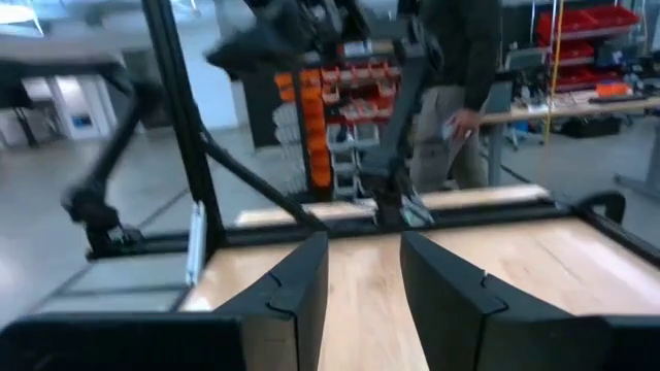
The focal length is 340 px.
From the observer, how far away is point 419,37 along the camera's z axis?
64.6cm

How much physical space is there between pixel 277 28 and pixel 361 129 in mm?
1930

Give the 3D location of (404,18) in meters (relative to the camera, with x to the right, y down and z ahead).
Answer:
(0.135, -0.314, 0.617)

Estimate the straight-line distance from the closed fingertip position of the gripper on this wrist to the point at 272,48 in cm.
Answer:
30.2

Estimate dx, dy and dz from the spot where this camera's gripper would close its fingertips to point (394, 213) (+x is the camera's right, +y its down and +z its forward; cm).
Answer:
(11.4, 3.5, 55.7)

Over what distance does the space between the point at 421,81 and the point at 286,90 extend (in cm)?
213.8

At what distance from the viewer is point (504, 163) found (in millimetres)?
3354

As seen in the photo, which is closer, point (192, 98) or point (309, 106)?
point (192, 98)

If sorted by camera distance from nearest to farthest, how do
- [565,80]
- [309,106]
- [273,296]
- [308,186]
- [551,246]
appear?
[273,296]
[551,246]
[309,106]
[308,186]
[565,80]

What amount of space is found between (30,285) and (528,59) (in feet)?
14.804

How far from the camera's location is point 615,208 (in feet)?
2.096

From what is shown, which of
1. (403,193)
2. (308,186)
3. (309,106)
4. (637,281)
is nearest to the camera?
(637,281)

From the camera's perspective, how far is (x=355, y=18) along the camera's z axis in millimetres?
481

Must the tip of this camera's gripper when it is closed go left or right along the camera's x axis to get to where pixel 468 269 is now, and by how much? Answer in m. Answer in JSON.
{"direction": "right", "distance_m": 0.021}

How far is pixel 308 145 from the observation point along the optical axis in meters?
2.744

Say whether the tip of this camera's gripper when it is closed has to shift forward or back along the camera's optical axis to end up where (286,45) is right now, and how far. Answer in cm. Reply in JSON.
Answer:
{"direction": "forward", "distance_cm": 24.9}

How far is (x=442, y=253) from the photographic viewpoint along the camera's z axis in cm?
8.7

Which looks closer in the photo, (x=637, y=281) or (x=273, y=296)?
(x=273, y=296)

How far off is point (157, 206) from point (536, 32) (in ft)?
16.594

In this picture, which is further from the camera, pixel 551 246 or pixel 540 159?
pixel 540 159

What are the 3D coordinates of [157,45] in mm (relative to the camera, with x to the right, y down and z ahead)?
(-288, -234, 548)

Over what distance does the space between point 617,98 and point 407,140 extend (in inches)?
89.95

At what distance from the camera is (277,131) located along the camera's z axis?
280.8cm

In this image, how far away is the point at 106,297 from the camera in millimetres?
1964

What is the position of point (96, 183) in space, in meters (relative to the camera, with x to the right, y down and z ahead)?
(-0.457, -0.006, 0.644)

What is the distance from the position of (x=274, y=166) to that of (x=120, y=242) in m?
3.200

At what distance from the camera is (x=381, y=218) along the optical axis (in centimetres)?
67.6
